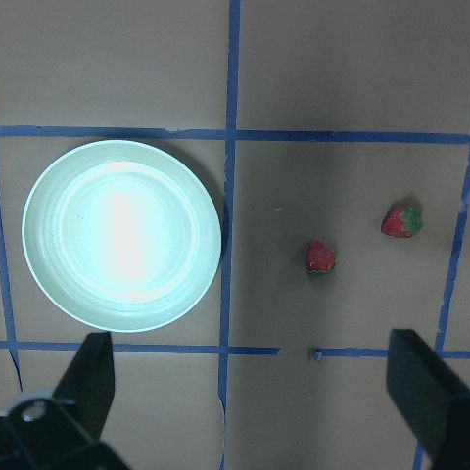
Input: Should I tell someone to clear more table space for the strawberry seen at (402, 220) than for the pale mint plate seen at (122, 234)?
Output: no
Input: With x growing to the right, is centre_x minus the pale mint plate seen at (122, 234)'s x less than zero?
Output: no
